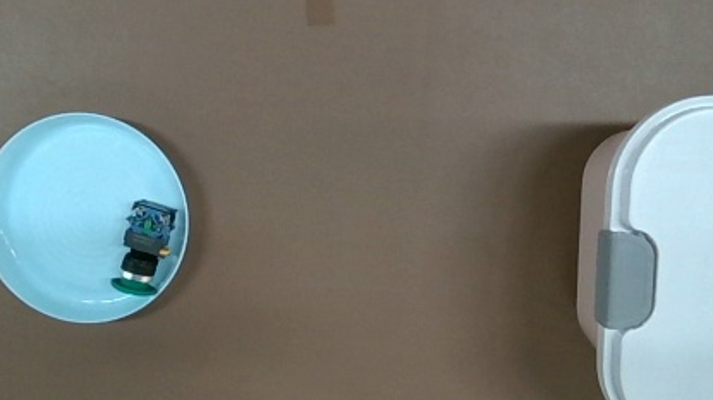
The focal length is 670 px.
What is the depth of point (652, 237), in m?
0.426
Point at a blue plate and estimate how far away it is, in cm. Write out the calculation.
Location: (64, 181)
Opposite edges: (83, 114), (83, 321)
Size in pixels = 321 − 114 = 207 px
Real size ≈ 18.3 cm
Distance from the camera = focal length × real size ÷ size in pixels = 670 × 18.3 ÷ 207 = 59.2 cm
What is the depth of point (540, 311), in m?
0.589
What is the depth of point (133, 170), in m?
0.584
